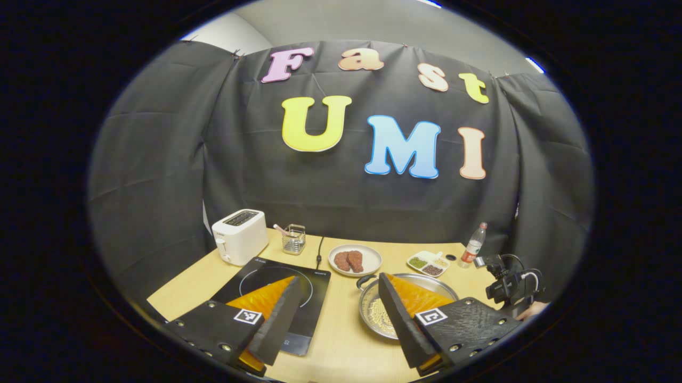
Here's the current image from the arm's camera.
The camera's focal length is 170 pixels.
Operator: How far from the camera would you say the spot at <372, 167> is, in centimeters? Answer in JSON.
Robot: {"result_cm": 80}
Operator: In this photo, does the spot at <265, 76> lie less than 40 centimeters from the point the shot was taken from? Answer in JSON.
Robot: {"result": false}
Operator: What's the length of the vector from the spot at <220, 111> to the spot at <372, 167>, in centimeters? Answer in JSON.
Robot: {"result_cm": 102}
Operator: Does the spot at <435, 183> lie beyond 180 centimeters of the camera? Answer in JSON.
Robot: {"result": false}
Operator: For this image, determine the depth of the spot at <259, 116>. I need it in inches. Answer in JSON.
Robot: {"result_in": 30}
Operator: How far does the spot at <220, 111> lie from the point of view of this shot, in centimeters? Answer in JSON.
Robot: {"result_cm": 75}
